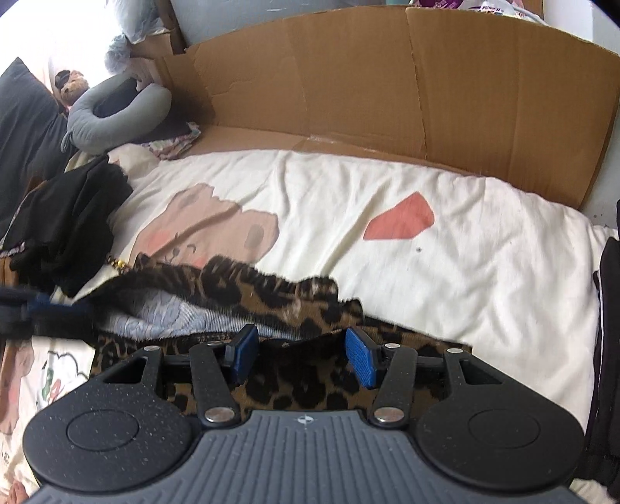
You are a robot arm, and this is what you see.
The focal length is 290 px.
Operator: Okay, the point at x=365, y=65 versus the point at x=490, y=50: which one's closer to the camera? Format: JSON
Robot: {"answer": "point at x=490, y=50"}
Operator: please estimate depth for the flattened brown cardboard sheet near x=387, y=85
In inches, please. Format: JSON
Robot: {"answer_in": 11.9}
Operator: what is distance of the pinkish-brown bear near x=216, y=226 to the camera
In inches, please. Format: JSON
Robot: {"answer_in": 13.2}
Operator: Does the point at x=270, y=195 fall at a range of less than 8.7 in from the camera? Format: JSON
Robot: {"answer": false}
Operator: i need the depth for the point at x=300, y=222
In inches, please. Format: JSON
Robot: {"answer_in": 12.1}
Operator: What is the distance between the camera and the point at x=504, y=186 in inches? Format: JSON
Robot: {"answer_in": 9.9}
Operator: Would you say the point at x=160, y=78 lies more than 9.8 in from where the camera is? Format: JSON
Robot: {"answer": true}
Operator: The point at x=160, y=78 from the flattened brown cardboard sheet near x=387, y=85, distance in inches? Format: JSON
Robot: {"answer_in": 23.6}
